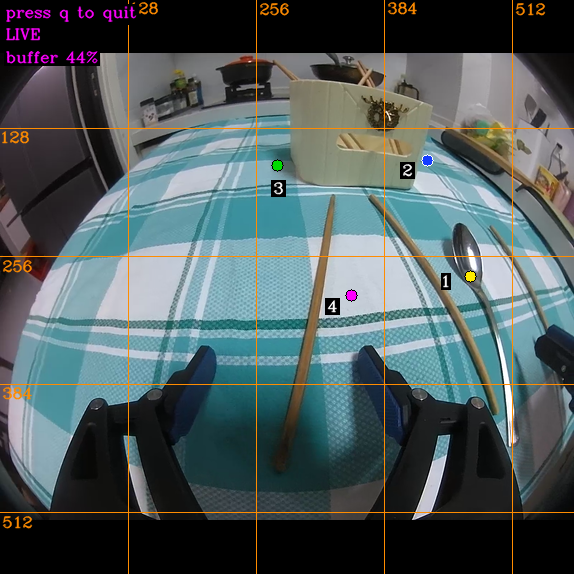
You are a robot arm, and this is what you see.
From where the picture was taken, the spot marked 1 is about 14.1 cm away.
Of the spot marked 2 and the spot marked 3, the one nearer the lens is the spot marked 3.
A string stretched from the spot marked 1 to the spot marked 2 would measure 33.8 cm.
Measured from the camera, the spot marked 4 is 14.1 cm away.
